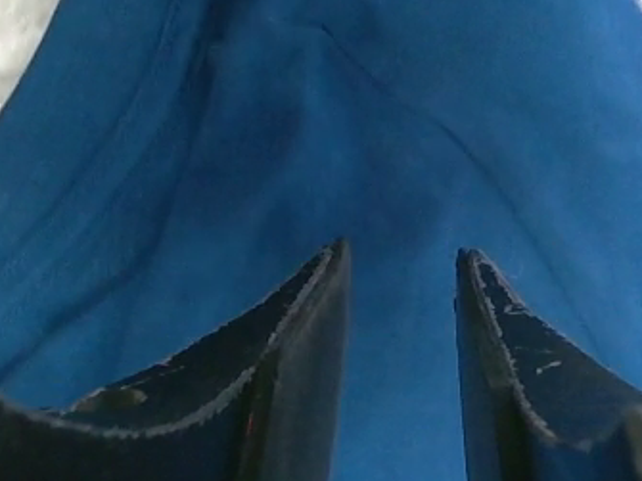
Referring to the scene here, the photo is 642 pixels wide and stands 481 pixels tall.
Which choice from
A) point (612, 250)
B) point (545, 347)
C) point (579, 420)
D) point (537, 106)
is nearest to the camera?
point (579, 420)

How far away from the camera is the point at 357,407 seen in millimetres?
194

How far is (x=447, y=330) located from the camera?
0.618 ft

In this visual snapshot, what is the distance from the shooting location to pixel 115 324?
0.165 meters

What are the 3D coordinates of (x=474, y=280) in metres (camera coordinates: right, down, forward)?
(0.025, 0.006, 0.120)

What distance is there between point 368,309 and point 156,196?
0.185ft

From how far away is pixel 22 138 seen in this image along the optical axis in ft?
0.475

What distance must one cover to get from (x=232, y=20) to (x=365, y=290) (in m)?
0.069

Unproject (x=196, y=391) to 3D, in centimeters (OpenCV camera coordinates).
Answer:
(-1.3, 1.5, 8.2)

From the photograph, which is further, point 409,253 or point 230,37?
point 409,253

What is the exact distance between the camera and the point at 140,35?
141mm

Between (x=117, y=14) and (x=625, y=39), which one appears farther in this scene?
(x=625, y=39)

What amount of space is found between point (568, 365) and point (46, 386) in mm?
118

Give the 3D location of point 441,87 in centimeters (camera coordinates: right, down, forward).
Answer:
(2.5, -3.2, 15.4)

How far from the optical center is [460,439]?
207mm

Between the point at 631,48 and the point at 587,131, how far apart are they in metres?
0.022

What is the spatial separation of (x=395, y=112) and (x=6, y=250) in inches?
3.17

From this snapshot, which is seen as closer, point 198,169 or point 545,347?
point 545,347

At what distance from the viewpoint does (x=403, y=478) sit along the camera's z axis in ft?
0.685

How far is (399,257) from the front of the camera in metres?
0.174

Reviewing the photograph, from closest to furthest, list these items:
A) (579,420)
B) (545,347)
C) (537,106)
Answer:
(579,420) < (545,347) < (537,106)

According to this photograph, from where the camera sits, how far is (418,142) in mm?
162
